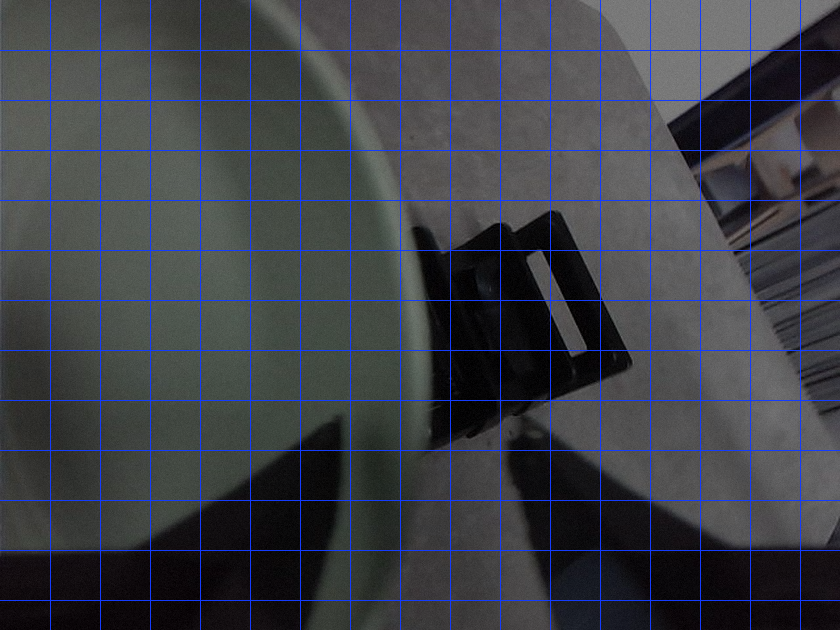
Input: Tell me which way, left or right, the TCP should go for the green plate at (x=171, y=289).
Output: left
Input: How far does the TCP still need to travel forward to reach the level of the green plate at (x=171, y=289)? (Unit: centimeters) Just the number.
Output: 6
